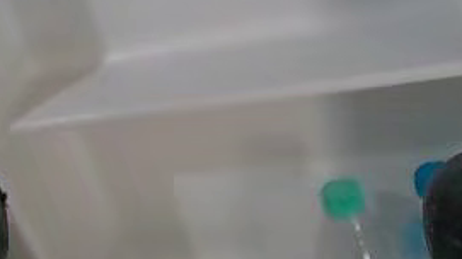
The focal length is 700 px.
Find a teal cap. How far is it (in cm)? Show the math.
Position in the image: (341, 195)
Edges: (321, 198), (363, 198)
Size in pixels = 363 - 321 = 42 px
Real size ~ 3.1 cm
Distance from the camera = focal length * real size / size in pixels = 700 * 3.1 / 42 = 51.7 cm
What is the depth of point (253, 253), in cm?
61.0
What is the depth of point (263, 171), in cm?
54.7
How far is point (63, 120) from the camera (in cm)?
47.2
